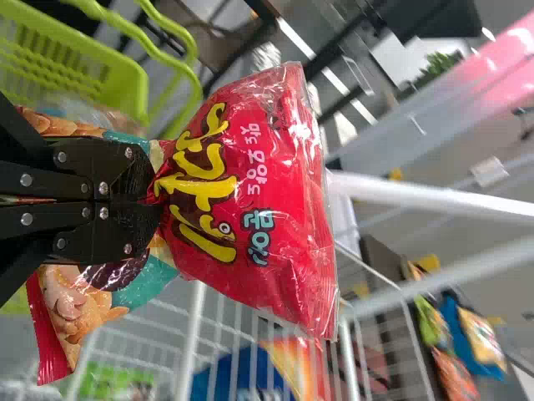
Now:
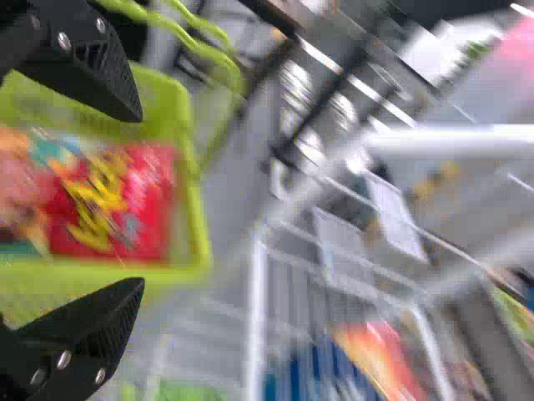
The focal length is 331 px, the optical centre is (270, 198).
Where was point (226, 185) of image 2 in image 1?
hidden
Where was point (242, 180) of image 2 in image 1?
hidden
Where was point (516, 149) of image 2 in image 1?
[445, 205]
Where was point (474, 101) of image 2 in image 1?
[430, 116]
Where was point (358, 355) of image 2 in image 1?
[282, 362]
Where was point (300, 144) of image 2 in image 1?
hidden
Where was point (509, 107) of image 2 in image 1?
[458, 128]
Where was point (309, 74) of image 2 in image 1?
[282, 56]
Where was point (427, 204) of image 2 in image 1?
[373, 206]
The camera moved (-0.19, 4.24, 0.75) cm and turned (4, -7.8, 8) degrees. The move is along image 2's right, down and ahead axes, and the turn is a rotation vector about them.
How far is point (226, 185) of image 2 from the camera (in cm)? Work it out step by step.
In image 1: hidden, so can't triangulate
Estimated depth ≈ 188.2 cm
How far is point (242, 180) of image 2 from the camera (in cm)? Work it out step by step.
In image 1: hidden, so can't triangulate
Estimated depth ≈ 199.8 cm
